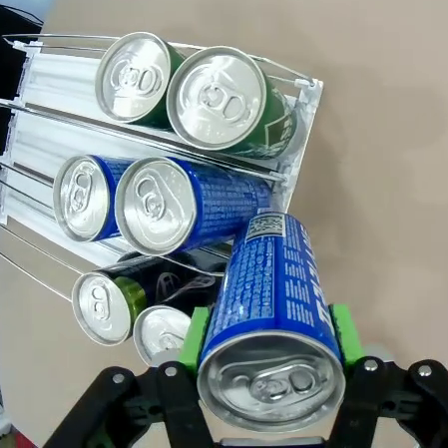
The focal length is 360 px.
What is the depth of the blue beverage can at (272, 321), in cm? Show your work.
Physical size ~ 4.2 cm
Edge pixels: (210, 321), (331, 321)
Size in the image = 331 - 210 = 121 px
Distance = focal length * physical size / size in the image = 360 * 4.2 / 121 = 12.5 cm
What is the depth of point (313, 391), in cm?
10.6
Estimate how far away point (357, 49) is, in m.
0.285
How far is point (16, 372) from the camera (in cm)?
42.5
